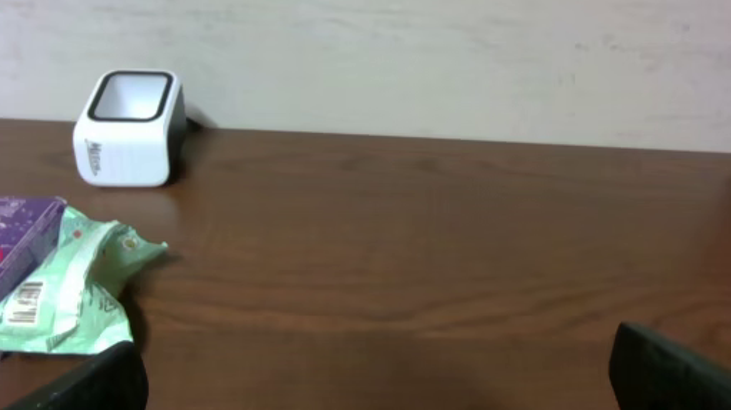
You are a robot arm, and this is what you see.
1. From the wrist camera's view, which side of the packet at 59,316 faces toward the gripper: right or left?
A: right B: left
A: right
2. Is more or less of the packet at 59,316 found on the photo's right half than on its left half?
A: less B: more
A: less
